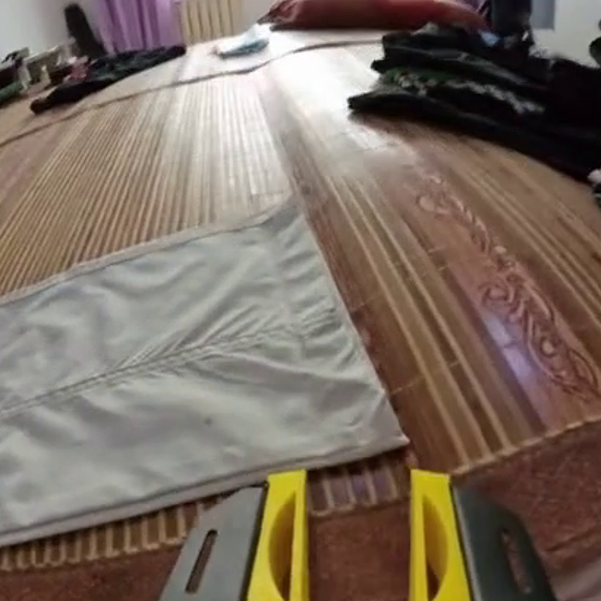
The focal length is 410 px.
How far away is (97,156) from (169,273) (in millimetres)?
447

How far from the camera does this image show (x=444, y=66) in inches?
24.13

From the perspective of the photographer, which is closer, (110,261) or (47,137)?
(110,261)

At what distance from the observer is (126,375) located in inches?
11.11

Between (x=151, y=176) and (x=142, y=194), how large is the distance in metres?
0.051

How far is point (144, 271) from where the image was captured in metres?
0.383

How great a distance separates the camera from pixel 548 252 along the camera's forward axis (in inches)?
12.70

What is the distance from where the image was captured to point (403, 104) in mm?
556

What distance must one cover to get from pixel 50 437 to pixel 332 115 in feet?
1.825

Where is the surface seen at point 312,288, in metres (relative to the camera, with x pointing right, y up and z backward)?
(0.009, 0.010, -0.321)

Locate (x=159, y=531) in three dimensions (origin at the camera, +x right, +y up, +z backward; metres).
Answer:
(-0.082, -0.120, -0.196)

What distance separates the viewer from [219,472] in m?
0.214

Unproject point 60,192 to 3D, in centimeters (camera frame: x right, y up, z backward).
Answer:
(-36.2, 18.2, -58.9)

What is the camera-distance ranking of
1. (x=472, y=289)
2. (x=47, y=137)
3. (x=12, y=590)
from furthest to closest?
1. (x=47, y=137)
2. (x=472, y=289)
3. (x=12, y=590)

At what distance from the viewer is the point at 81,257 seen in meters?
0.433

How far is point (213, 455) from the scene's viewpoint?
0.223 meters

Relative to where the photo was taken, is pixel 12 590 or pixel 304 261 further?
pixel 304 261

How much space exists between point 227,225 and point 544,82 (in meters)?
0.535

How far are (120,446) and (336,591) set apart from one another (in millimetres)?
160

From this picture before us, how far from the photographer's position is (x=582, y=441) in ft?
0.630

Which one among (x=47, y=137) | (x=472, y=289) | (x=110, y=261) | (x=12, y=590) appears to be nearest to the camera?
(x=12, y=590)

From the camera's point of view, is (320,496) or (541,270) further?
(541,270)

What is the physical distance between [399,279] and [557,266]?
13.9cm
